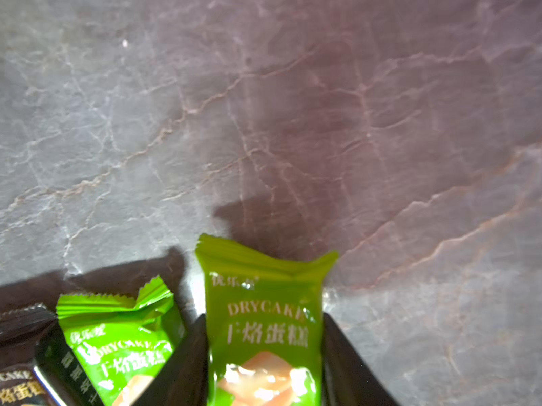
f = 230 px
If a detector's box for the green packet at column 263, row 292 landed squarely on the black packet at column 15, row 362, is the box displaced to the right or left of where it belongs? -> left
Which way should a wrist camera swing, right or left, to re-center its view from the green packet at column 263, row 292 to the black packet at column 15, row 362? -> left
